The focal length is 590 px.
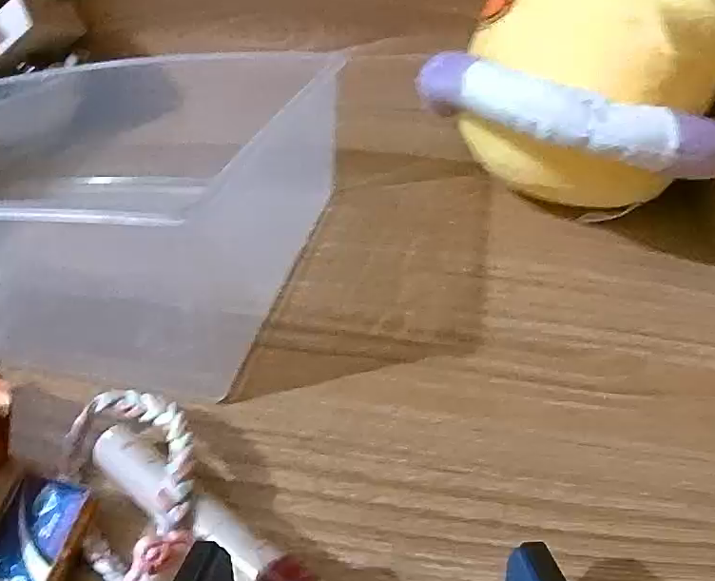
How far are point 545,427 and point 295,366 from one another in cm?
8.7

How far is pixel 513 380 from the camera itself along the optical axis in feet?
0.64

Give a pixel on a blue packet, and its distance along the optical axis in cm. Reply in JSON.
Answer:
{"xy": [29, 555], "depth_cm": 12.9}

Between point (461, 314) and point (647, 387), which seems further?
point (461, 314)

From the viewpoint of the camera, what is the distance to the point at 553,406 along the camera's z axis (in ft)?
0.61

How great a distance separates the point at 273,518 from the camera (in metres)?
0.15

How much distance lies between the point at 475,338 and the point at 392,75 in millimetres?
249

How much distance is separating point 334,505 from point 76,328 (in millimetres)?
101

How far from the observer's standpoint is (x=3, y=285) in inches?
6.74

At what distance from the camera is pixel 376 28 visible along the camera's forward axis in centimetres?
37.7

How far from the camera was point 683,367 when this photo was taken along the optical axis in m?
0.20

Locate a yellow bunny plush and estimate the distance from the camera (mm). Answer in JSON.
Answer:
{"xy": [605, 56], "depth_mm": 213}

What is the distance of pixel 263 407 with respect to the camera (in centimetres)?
18.5

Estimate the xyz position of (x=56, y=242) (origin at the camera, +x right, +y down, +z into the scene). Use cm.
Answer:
(-8.5, -1.7, 15.3)

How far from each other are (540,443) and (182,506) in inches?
4.27

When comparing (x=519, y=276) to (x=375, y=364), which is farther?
(x=519, y=276)

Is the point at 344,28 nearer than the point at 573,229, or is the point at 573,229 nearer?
the point at 573,229

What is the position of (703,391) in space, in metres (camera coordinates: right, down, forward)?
(0.130, 0.032, 0.191)

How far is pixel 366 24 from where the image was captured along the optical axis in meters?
0.38

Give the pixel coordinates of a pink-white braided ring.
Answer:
[148,465]
